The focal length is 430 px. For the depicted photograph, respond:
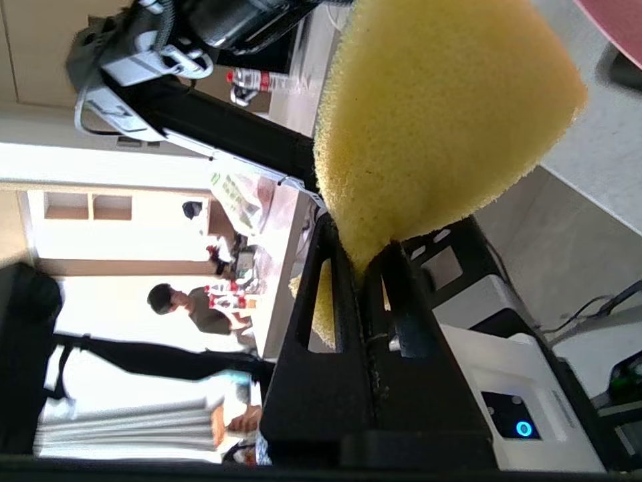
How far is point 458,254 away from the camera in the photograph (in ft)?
2.105

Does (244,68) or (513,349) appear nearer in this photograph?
(513,349)

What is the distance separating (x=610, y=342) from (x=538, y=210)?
66.3cm

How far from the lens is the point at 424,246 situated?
0.697m

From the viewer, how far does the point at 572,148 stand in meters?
0.463

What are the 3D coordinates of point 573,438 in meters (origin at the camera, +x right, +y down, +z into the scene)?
(0.264, 0.207, 0.452)

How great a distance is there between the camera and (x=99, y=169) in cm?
318.8

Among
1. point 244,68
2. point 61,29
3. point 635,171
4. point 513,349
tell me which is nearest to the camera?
point 635,171

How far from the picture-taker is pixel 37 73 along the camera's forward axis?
113.87 inches

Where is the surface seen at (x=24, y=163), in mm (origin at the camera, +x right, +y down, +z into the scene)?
(-2097, -546, 2966)

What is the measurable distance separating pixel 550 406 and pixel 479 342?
0.126 metres

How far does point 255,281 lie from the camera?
1969mm

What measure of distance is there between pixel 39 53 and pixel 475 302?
3.349 meters

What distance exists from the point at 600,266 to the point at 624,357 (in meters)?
0.414

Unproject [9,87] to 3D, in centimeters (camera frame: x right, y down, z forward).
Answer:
(-215.2, -106.0, 289.4)

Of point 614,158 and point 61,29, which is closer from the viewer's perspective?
point 614,158

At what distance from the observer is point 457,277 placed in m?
0.629

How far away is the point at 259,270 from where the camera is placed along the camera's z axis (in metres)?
1.898

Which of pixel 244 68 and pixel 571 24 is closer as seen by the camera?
pixel 571 24

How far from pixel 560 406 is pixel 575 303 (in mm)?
1099

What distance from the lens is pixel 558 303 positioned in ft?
4.877

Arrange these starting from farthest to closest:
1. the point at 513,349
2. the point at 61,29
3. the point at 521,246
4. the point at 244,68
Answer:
the point at 61,29, the point at 521,246, the point at 244,68, the point at 513,349

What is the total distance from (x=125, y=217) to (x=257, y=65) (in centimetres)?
456.2
